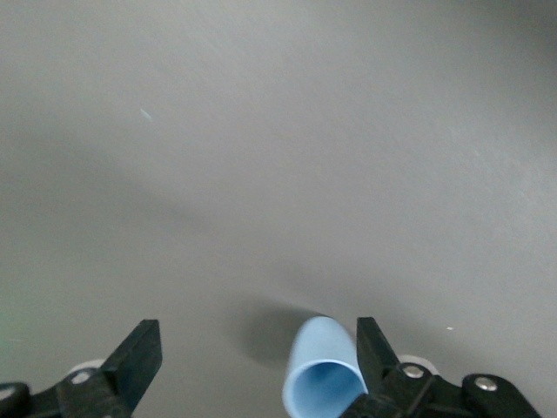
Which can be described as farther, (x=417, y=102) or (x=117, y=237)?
(x=117, y=237)

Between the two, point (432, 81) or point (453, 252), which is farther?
point (453, 252)

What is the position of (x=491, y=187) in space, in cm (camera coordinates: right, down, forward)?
(22.7, -2.7, 36.2)

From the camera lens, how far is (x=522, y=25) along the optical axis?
33.1 centimetres

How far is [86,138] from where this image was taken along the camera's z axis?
385mm

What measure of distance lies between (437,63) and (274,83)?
0.168m

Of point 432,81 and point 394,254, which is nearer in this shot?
point 432,81

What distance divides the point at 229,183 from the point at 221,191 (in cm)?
1.3

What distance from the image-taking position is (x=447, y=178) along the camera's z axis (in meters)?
0.364

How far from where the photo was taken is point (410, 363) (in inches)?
4.33

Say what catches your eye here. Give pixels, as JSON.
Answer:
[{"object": "cup", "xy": [323, 371]}]

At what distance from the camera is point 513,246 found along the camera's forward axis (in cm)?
37.2

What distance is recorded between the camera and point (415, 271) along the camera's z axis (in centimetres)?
38.6

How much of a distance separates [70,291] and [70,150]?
0.581ft

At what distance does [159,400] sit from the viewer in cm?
44.4

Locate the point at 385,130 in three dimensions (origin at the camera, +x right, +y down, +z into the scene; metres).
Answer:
(0.111, -0.088, 0.359)

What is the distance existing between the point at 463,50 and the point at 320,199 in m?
0.210

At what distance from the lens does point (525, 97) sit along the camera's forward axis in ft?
1.125
